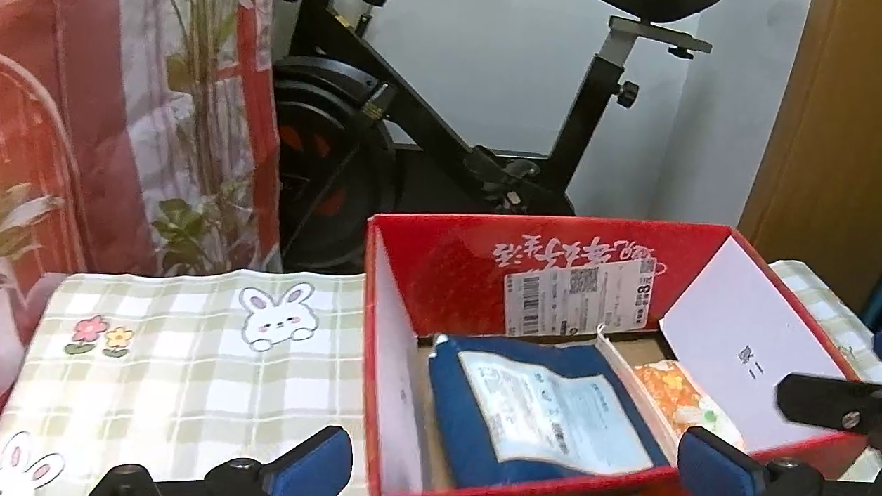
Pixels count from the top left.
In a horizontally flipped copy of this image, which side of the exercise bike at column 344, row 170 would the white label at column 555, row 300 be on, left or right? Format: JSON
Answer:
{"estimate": "left"}
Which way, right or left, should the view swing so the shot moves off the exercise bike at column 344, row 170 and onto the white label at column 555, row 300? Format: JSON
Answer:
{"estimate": "right"}
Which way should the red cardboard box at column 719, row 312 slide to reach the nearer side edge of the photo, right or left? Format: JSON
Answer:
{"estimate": "right"}
